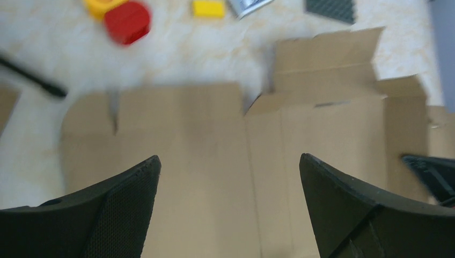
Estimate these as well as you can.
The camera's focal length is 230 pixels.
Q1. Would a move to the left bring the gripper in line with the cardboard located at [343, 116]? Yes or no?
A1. No.

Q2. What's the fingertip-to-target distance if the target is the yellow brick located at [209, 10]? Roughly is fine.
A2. Roughly 12 inches.

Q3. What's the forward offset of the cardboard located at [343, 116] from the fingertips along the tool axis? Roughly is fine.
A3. That'd be 7 inches.

